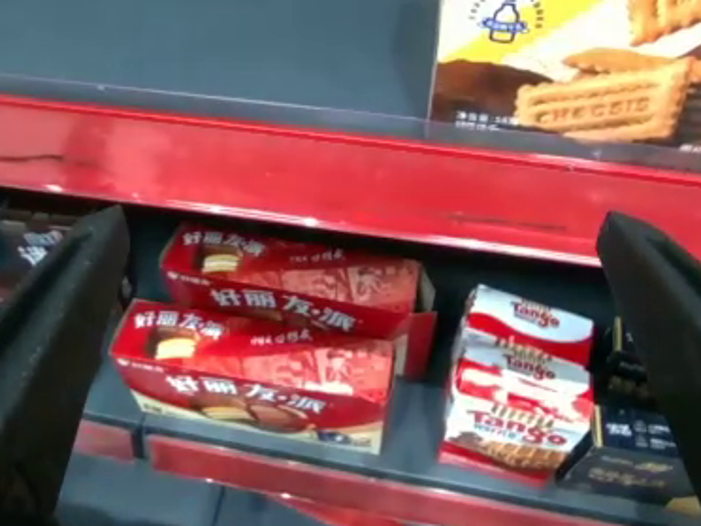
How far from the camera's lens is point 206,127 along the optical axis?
0.242 m

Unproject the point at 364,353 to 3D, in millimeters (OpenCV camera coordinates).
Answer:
(11, 76, 518)

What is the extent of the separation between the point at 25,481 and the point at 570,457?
524 mm

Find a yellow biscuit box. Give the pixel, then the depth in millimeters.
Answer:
(656, 19), 179 millimeters

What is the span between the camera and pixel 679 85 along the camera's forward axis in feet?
0.638

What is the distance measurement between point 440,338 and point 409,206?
397 mm

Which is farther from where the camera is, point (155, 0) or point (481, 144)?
point (155, 0)

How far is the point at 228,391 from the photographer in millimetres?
533

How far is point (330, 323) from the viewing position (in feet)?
1.856

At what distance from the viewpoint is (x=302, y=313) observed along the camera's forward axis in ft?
1.863

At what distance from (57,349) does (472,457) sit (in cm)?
51.1

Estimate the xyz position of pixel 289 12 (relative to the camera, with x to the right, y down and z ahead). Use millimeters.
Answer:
(-29, -117, 281)

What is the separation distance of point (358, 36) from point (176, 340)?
0.345 m

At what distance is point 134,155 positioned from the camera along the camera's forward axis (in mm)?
252

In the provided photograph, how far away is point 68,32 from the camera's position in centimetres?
27.2

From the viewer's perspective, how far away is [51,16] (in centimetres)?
28.1

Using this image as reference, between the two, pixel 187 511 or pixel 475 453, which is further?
pixel 187 511

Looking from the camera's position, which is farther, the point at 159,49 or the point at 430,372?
the point at 430,372
